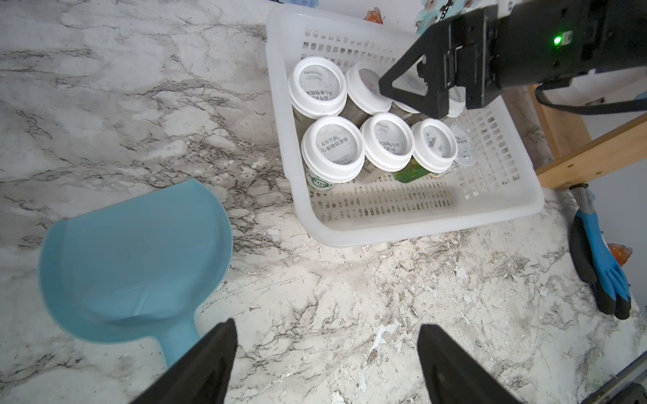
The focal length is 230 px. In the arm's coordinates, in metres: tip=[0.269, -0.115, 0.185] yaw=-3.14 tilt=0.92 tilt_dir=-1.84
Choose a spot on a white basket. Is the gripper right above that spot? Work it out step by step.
White basket: pixel (382, 211)
Going straight down, the gripper lands at: (272, 319)
Gap right in the picture ≈ 0.149 m
Gap up in the picture ≈ 0.135 m
Picture right, in the arm's axes = (cos(yaw), sin(yaw)) = (cos(-3.14), sin(-3.14)) = (-1.000, -0.002)
Picture up, in the arm's axes = (-sin(yaw), cos(yaw)) = (0.002, -1.000)
Move = gap right × picture right + gap up × picture up = 0.149 × (-1.000, -0.002) + 0.135 × (0.002, -1.000) = (-0.149, -0.135) m
Target = tip + move = (0.269, -0.115) + (-0.149, -0.135) = (0.120, -0.250) m
Distance to move = √((-0.149)² + (-0.135)²) = 0.201 m
Lined up (within 0.02 m)? 0.201 ≥ 0.02, so no
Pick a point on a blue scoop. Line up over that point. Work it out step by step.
Blue scoop: pixel (135, 260)
Going straight down, the gripper lands at: (272, 319)
Gap right in the picture ≈ -0.136 m
Gap up in the picture ≈ 0.050 m
Picture right, in the arm's axes = (cos(yaw), sin(yaw)) = (cos(-3.14), sin(-3.14)) = (-1.000, -0.002)
Picture up, in the arm's axes = (-sin(yaw), cos(yaw)) = (0.002, -1.000)
Move = gap right × picture right + gap up × picture up = -0.136 × (-1.000, -0.002) + 0.050 × (0.002, -1.000) = (0.136, -0.050) m
Target = tip + move = (0.269, -0.115) + (0.136, -0.050) = (0.405, -0.165) m
Distance to move = √(0.136² + (-0.050)²) = 0.145 m
Lined up before moving (within 0.02 m)? 0.145 ≥ 0.02, so no
